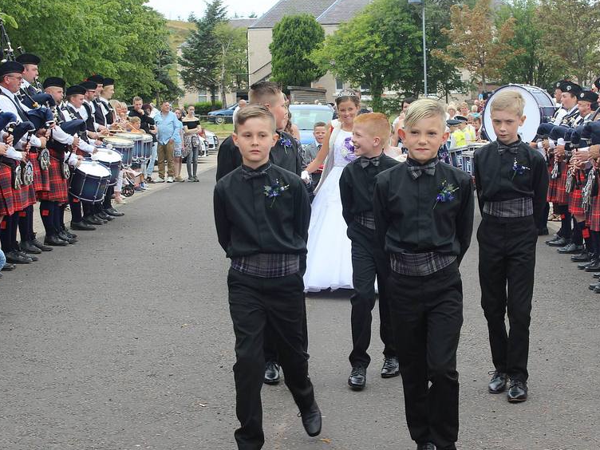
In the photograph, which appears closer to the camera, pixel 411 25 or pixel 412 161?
pixel 412 161

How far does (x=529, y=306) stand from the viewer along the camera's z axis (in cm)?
591

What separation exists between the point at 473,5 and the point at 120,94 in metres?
37.7

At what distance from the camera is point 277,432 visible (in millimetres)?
5369

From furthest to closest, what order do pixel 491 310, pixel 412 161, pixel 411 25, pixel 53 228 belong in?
pixel 411 25 > pixel 53 228 > pixel 491 310 > pixel 412 161

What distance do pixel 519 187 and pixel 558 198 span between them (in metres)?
6.92

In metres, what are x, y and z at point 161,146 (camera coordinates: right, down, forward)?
(-3.60, -2.05, 24.87)

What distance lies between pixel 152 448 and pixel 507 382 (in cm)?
236

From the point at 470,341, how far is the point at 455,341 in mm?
2815

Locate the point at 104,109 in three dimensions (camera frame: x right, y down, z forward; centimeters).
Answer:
(-338, -199, 1649)

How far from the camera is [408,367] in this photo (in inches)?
190

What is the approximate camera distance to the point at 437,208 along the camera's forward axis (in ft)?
15.7

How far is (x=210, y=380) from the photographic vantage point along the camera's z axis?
20.9 ft

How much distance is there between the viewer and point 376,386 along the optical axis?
6.27m

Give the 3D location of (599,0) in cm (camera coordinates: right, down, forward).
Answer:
(1461, -1095, 4624)

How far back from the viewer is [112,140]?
1598 cm

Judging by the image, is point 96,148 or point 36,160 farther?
point 96,148

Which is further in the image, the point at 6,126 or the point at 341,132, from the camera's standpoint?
the point at 6,126

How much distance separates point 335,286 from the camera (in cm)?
931

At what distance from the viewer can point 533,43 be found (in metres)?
59.1

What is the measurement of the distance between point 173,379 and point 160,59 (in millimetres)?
62093

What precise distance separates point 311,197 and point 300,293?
17.8 feet

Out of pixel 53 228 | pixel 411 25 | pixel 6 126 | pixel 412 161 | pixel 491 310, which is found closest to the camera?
pixel 412 161
